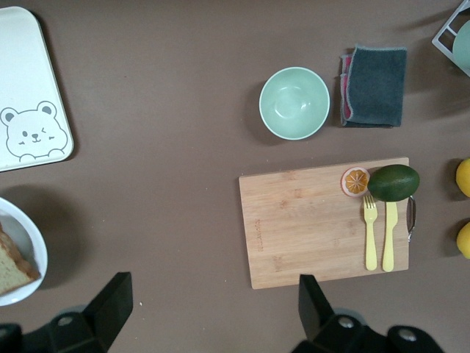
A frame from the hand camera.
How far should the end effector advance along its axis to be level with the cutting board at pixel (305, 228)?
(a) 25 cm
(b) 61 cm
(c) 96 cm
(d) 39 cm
(d)
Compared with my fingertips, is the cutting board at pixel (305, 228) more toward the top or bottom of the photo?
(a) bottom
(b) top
(b)
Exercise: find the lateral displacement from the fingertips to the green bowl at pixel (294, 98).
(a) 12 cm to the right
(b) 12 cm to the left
(a)
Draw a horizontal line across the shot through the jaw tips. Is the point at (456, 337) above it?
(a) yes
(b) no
(b)
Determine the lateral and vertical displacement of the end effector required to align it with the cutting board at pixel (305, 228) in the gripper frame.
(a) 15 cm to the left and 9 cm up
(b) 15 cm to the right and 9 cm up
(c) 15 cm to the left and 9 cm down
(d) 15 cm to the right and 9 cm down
(d)
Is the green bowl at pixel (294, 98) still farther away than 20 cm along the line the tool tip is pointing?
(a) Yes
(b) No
(a)
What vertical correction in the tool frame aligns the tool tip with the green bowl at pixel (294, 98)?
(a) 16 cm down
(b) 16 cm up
(b)
